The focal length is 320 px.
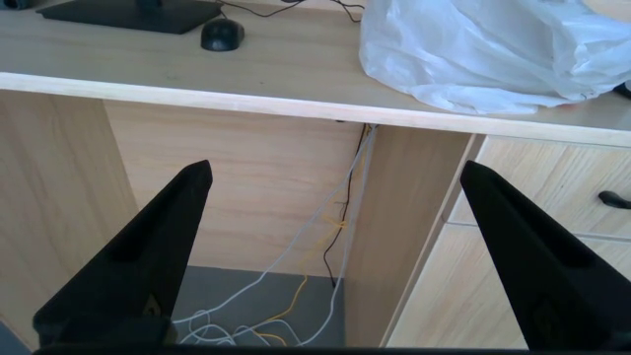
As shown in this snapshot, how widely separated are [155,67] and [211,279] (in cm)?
95.7

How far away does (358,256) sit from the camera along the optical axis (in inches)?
36.32

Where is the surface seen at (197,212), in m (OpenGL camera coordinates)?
(-0.042, -0.010, -0.116)

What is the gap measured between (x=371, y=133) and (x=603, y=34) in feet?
1.913

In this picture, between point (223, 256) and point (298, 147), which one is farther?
point (223, 256)

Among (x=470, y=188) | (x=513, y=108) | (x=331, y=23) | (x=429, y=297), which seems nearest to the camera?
(x=470, y=188)

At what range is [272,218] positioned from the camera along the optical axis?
104.6 cm

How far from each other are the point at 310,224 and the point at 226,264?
403mm

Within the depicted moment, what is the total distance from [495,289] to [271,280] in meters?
0.822

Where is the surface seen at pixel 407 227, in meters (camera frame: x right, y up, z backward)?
(0.159, -0.073, -0.537)

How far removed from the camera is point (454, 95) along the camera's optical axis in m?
0.318

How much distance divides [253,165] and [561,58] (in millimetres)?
773

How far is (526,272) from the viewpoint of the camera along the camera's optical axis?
8.8 cm

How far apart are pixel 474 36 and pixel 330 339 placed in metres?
0.997

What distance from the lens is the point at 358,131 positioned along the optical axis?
0.840 m

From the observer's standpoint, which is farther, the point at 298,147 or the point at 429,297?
the point at 298,147

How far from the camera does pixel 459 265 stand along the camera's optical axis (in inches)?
18.23

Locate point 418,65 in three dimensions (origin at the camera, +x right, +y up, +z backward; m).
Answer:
(0.111, 0.125, -0.334)

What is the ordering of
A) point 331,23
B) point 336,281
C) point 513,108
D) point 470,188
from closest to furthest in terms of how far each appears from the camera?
point 470,188, point 513,108, point 331,23, point 336,281

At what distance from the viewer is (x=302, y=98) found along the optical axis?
1.064ft

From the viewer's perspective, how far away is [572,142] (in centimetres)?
33.7

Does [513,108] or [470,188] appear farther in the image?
[513,108]

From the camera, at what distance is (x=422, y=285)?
49.4cm
